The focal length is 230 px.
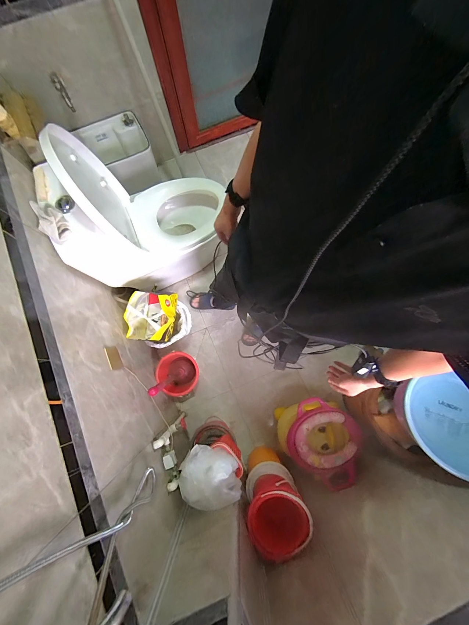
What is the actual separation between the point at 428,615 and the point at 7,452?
990mm

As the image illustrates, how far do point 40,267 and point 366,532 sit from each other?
1.413m

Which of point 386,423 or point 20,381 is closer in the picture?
point 20,381

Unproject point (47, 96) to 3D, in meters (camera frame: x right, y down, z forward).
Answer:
(-0.928, -1.076, 1.165)

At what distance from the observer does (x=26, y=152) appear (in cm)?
86.2

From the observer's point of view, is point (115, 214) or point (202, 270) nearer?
point (115, 214)

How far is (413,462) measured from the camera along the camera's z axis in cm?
95.1

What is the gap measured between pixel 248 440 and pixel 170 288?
0.992 meters

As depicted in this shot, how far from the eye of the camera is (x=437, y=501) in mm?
765

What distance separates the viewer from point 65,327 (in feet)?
2.467

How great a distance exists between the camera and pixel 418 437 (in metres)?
0.862

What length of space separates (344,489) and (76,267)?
142.7cm

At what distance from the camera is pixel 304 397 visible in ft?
4.685

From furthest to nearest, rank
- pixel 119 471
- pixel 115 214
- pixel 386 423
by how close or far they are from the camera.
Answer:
pixel 115 214, pixel 386 423, pixel 119 471

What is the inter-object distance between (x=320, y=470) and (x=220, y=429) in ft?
1.648

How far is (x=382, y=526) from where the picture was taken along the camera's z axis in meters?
0.806

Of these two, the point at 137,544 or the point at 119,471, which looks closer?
the point at 119,471

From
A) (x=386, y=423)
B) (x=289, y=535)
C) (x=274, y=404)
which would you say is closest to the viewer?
(x=289, y=535)

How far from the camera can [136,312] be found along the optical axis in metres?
1.076

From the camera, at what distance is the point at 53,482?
0.480 meters

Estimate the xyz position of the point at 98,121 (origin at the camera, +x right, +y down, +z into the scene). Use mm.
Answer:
(-726, -1020, 1251)

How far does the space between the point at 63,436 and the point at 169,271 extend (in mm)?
873

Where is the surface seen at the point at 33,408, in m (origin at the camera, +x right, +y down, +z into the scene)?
(-0.438, 0.209, 0.511)
